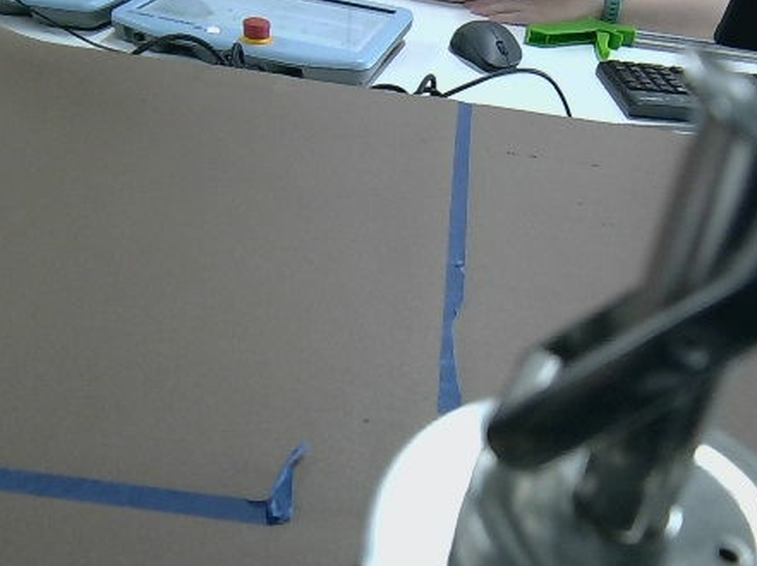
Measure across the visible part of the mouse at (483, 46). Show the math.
Real size ≈ 8.4 cm
Opposite edges: (450, 46), (519, 46)
Apparent size = 519 − 450 = 69 px
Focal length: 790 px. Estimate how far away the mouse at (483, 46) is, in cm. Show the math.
Depth = focal length × real size ÷ apparent size = 790 × 8.4 ÷ 69 = 96.2 cm
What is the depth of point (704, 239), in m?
0.11
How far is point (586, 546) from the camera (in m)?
0.13
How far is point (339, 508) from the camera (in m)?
0.29
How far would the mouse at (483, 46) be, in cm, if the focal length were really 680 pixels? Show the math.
Depth = focal length × real size ÷ apparent size = 680 × 8.4 ÷ 69 = 82.8 cm
